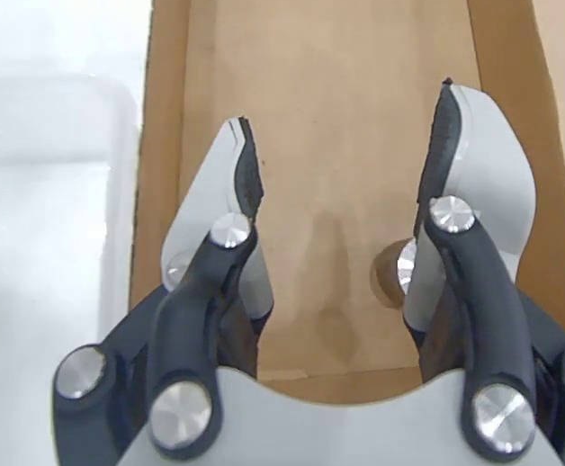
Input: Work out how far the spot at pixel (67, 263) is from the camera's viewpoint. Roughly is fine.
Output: 27 cm
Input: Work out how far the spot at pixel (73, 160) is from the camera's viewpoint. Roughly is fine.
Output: 27 cm
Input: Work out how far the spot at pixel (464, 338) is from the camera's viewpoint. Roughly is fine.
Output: 7 cm
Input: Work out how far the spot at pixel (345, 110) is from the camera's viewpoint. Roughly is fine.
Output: 27 cm
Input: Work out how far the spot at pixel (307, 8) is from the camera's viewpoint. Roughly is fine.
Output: 28 cm
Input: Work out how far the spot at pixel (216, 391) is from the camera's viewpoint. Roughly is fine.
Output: 7 cm
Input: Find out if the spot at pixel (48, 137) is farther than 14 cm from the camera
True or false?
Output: true
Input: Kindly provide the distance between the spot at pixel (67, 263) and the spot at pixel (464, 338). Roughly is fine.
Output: 25 cm
